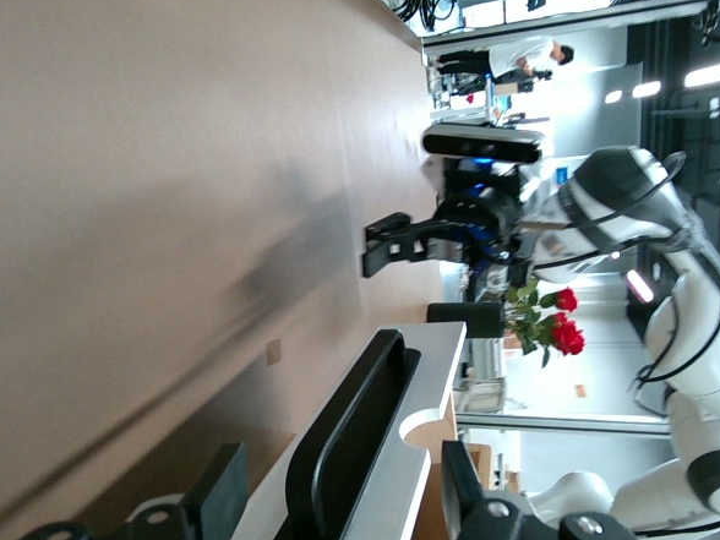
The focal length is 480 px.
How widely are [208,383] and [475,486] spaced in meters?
0.29

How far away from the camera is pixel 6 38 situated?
0.24 m

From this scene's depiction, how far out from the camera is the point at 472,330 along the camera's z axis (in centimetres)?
118.3

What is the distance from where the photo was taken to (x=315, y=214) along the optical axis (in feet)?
1.93

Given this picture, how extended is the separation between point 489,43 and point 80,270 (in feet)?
4.21

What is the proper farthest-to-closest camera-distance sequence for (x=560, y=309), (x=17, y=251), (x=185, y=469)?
(x=560, y=309) → (x=185, y=469) → (x=17, y=251)

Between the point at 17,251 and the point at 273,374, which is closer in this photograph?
the point at 17,251

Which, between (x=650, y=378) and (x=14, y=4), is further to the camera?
(x=650, y=378)

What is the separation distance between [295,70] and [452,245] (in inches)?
10.80

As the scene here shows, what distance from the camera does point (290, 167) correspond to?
526 millimetres

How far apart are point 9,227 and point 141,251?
8.5cm

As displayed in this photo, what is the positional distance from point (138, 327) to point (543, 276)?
458mm

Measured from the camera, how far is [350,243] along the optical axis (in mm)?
709

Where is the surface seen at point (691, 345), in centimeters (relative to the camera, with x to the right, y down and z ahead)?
(40.5, 9.3, 56.1)

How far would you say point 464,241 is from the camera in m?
0.46

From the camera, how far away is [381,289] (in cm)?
85.0

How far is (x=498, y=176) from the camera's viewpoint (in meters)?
0.46

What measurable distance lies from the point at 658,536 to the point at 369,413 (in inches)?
28.60

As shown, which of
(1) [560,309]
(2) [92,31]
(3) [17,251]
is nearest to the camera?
(3) [17,251]

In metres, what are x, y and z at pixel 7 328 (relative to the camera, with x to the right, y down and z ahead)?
(-0.171, 0.029, 0.233)

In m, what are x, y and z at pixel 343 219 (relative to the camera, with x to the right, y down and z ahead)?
(-0.023, -0.071, 0.677)

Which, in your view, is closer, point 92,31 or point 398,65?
point 92,31

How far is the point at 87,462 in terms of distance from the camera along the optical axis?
0.27m
